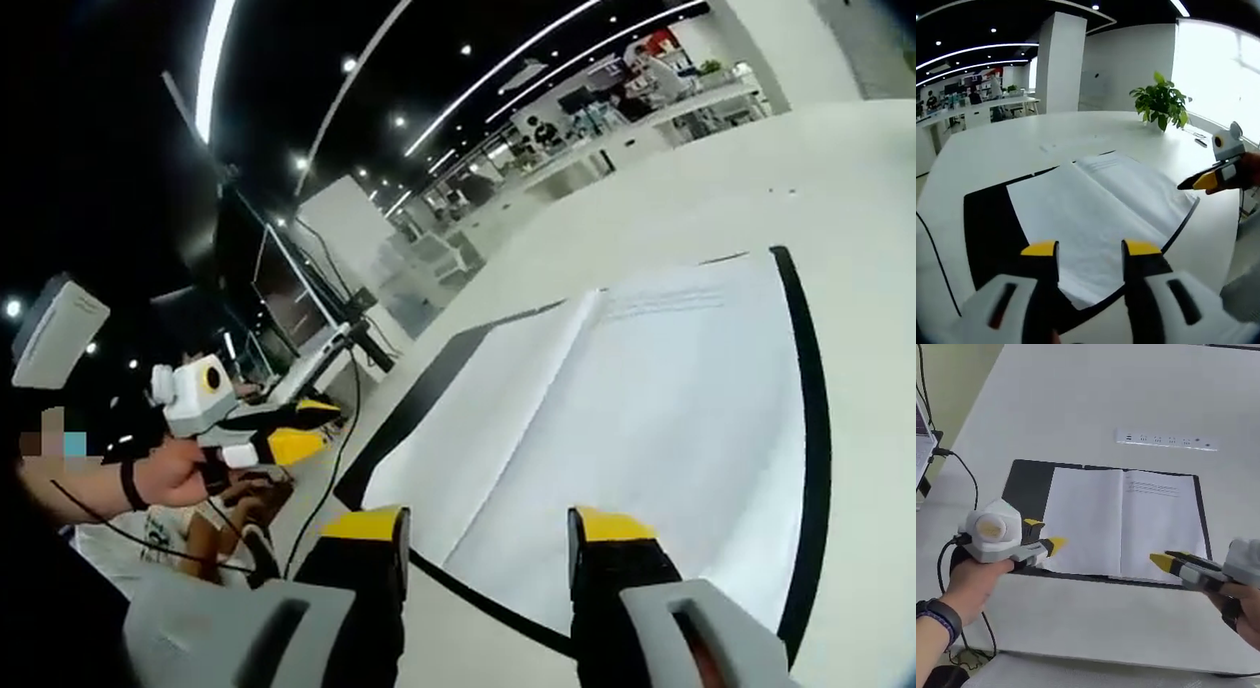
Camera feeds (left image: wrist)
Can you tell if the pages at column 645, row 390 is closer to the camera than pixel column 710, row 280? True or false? true
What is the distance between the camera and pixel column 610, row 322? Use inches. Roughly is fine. 11 inches
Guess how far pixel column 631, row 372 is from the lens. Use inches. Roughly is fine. 8 inches
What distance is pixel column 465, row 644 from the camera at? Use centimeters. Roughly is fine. 13 centimeters
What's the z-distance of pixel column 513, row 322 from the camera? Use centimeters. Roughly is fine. 44 centimeters
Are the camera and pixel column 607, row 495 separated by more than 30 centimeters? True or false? false
